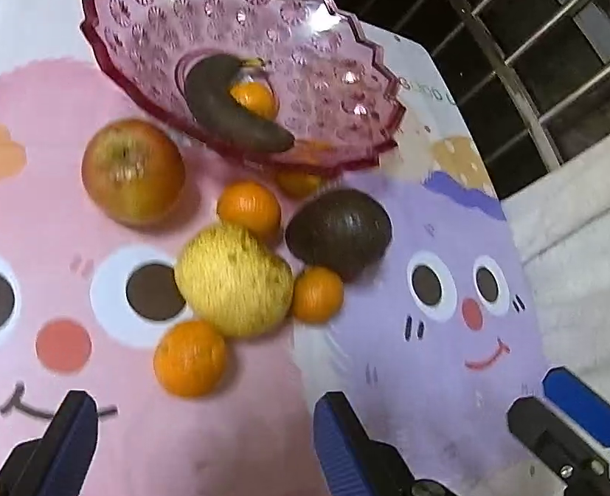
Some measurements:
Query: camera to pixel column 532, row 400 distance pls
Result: approx. 17.2 centimetres
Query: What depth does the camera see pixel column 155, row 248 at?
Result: approx. 29.1 centimetres
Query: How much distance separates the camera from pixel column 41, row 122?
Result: approx. 28.4 centimetres
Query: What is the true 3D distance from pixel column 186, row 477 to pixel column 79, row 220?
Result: approx. 18.0 centimetres
